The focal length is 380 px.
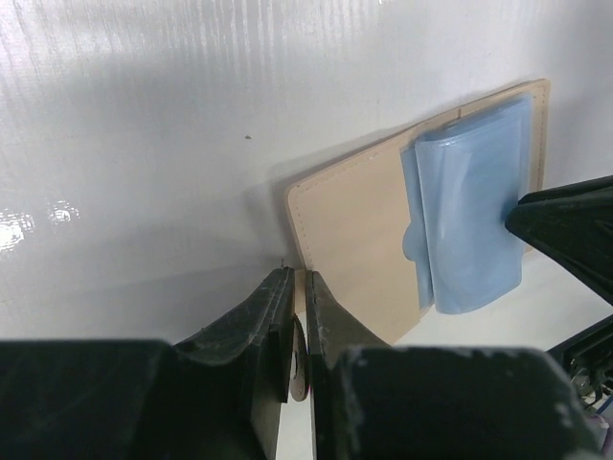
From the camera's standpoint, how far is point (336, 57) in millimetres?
140

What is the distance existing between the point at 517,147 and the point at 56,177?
200mm

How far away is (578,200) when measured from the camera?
0.152 metres

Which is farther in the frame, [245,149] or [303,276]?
[303,276]

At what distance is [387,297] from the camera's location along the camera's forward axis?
7.31 inches

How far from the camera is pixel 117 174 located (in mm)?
122

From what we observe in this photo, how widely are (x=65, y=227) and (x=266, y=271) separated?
2.94 inches

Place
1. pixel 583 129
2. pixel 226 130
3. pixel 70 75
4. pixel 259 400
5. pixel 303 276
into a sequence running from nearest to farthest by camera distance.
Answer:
pixel 259 400, pixel 70 75, pixel 226 130, pixel 303 276, pixel 583 129

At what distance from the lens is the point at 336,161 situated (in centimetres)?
15.5

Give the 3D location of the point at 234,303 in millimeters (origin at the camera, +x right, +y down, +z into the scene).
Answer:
(-29, 31, 157)

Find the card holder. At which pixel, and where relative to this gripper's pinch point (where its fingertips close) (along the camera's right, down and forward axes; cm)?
(350,230), offset (2.5, -1.6, 1.2)

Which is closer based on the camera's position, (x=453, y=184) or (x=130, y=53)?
(x=130, y=53)

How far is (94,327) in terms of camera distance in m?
0.135

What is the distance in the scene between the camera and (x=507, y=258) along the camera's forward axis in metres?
0.205

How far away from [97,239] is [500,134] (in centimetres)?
17.9

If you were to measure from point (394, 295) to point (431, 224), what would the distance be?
0.132ft

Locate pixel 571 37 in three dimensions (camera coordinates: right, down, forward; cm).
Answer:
(14.2, -10.2, 19.2)

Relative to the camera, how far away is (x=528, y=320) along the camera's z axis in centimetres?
27.6
